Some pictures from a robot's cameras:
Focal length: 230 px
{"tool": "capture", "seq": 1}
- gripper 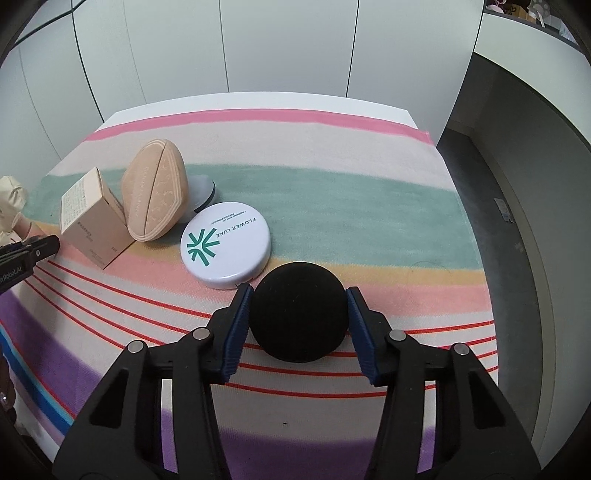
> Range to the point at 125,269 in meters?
about 0.128 m
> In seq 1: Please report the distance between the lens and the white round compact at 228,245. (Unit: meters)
about 0.123 m
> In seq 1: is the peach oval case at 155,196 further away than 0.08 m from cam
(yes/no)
yes
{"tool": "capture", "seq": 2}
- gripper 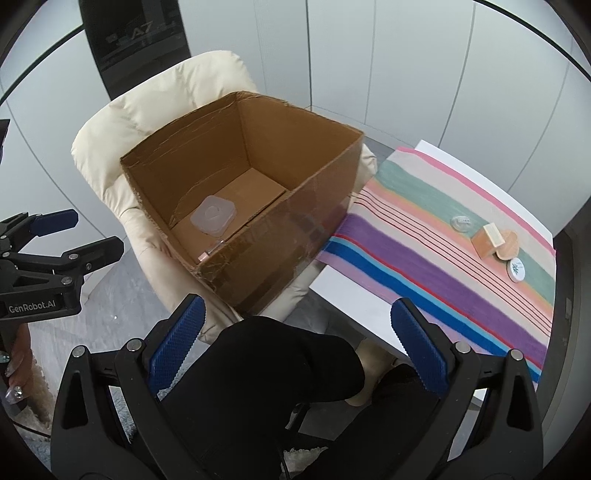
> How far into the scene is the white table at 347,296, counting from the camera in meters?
about 0.340 m
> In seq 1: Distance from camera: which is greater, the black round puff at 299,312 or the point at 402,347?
the black round puff at 299,312
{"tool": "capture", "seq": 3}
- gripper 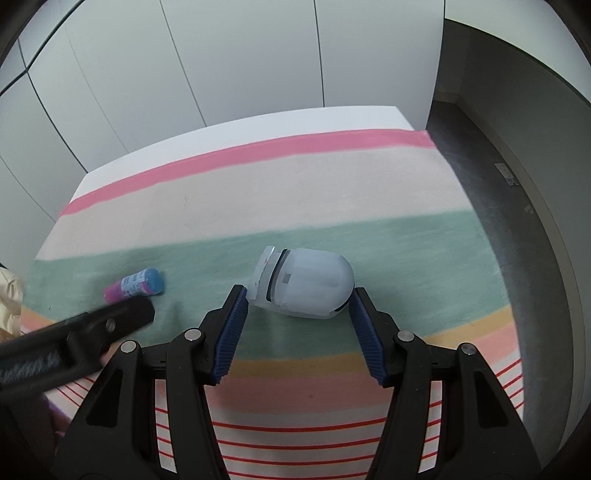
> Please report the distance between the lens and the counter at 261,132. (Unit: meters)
about 0.233 m
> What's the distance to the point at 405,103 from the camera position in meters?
about 0.708 m
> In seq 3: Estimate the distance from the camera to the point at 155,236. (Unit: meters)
about 0.173 m
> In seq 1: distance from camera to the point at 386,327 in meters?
about 0.077 m
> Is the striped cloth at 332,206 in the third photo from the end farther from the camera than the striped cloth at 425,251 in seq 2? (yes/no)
no
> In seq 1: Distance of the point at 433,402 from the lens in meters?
about 0.086 m
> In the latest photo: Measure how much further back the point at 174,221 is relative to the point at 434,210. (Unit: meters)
about 0.025 m
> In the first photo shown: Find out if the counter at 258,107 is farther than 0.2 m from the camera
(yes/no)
yes
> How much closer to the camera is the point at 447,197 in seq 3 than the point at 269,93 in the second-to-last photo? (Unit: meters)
0.951 m
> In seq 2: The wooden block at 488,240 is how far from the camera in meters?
about 0.319 m
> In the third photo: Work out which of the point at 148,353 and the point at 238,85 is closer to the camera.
the point at 148,353
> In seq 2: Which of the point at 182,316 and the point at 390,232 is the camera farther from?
the point at 390,232
